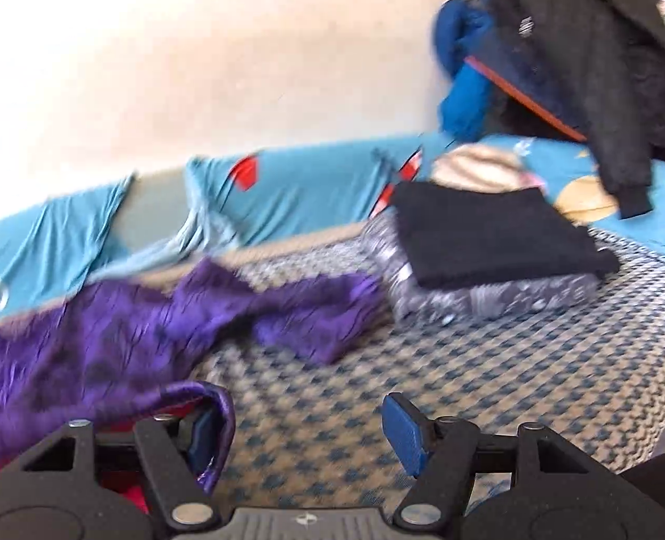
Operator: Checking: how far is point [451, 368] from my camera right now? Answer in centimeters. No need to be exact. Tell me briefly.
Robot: Point [451, 368] lies at roughly 32 centimeters from the camera.
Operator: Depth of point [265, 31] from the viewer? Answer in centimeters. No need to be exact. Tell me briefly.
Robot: The range from the camera to point [265, 31] is 64 centimeters.
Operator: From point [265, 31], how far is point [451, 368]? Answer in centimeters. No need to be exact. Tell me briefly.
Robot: The actual distance between point [265, 31] and point [451, 368] is close to 67 centimeters.
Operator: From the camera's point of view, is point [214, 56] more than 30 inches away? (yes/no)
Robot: No
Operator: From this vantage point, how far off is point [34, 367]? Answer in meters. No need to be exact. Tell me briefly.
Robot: Point [34, 367] is at a depth of 0.32 meters.
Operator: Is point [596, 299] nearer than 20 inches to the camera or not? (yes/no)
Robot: Yes
